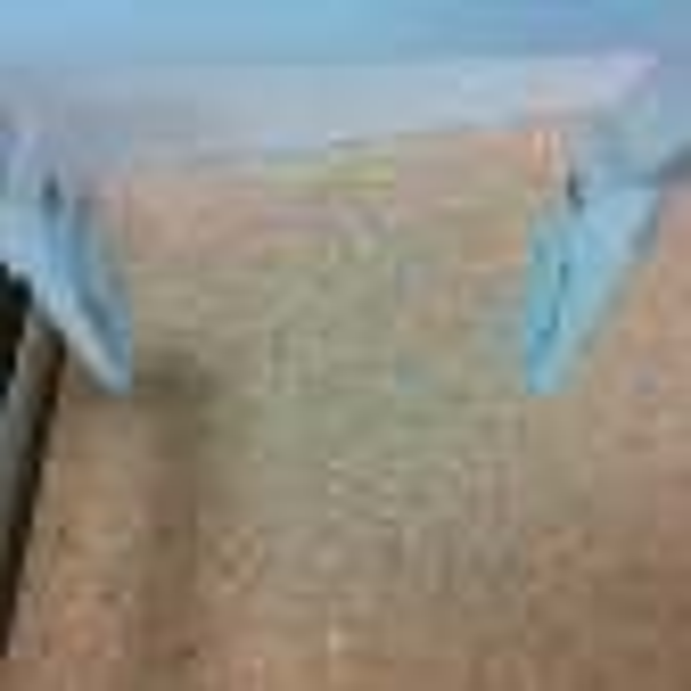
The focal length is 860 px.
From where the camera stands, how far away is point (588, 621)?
34.6 cm

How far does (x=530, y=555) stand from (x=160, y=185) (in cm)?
26.9

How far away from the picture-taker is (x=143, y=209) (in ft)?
1.50

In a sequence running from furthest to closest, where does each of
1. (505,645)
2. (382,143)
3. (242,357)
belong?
(382,143)
(242,357)
(505,645)

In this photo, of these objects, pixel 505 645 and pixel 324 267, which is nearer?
pixel 505 645

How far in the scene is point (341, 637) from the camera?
1.140 ft

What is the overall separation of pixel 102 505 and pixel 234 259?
136 millimetres

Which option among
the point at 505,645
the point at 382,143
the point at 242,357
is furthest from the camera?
the point at 382,143

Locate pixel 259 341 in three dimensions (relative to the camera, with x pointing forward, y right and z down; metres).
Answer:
(0.412, -0.045, -0.003)

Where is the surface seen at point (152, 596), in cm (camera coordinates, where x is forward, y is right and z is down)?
(36.0, -8.3, 10.3)

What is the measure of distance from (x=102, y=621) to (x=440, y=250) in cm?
22.8

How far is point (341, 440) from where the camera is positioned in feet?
1.26

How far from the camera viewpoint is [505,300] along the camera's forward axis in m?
0.41

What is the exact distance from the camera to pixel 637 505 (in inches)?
14.46

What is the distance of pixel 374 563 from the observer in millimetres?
360

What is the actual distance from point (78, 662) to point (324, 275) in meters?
0.20

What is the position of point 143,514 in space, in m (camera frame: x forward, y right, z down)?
(0.377, -0.091, 0.073)

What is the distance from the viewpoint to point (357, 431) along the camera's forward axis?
38.7 centimetres

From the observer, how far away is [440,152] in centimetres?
45.9

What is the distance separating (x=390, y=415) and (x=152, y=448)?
4.27 inches

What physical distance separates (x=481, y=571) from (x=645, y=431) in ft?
0.32

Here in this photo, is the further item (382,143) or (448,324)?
(382,143)
